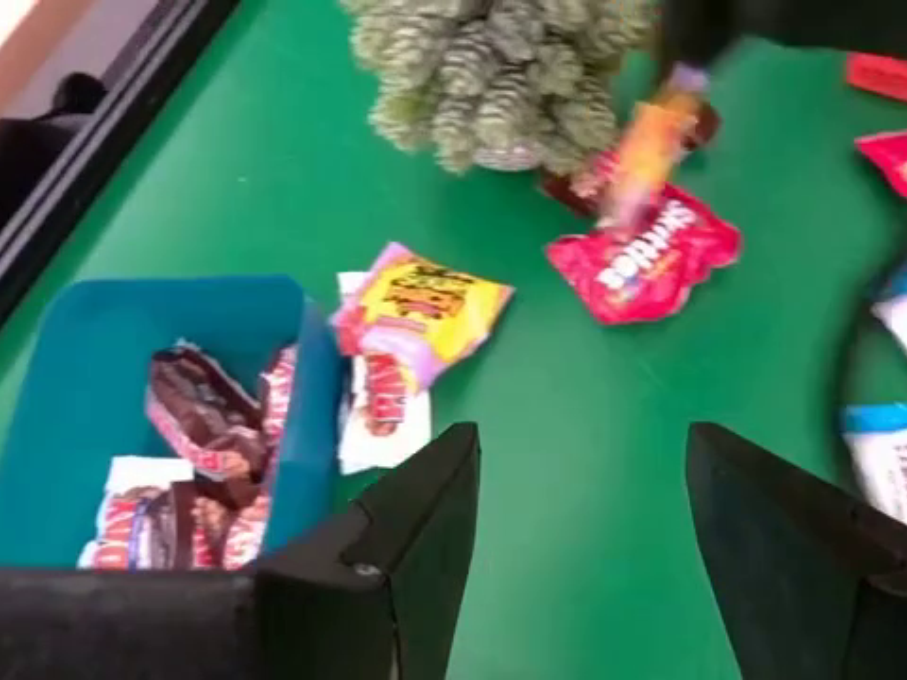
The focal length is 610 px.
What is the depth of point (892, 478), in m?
0.25
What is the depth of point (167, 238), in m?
0.36
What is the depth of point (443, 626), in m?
0.08
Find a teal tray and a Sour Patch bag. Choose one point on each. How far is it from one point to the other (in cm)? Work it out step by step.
Teal tray: at (114, 320), depth ~ 29.2 cm
Sour Patch bag: at (420, 312), depth ~ 28.0 cm
Difference in the image plane ~ 14.9 cm
Depth difference = 29.2 - 28.0 = 1.2 cm
Total distance = sqrt(difference in the image plane**2 + depth difference**2) = sqrt(14.9**2 + 1.2**2) = 14.9 cm
